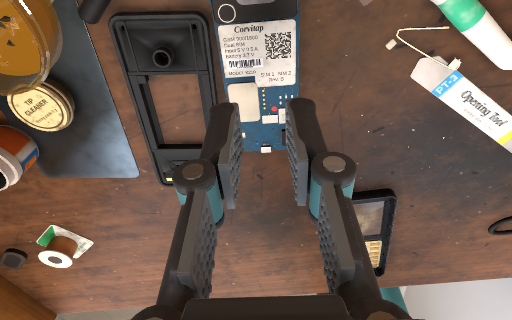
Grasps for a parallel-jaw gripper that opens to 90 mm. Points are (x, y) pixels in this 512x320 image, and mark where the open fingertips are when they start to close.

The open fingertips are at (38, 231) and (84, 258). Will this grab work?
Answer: Yes

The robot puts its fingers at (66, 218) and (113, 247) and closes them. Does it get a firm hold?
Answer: No

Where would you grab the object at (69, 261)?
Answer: [[38, 245], [89, 245]]

